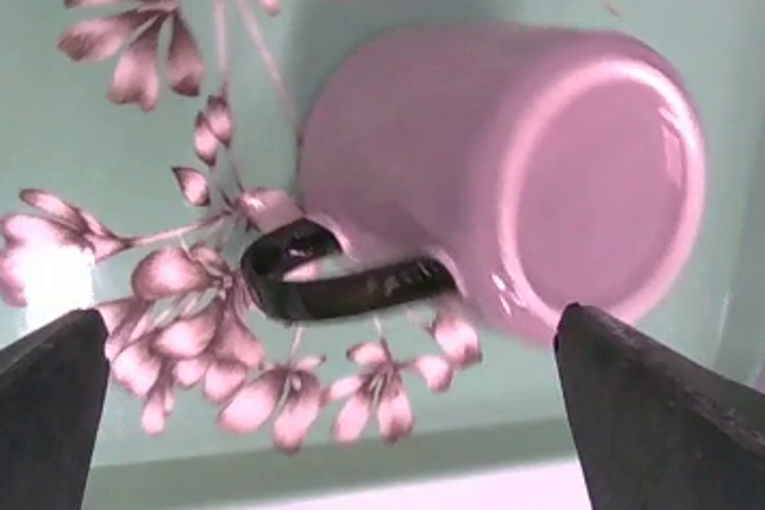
**Question:** If the pale mug near (510, 171) is the target, is a leftward correction in the camera view the wrong move?
**Answer:** yes

**Question:** In a sideways sweep starting at the far left edge of the camera view, does the gripper line up with the pale mug near (510, 171) after or before its current spot?
**Answer:** after

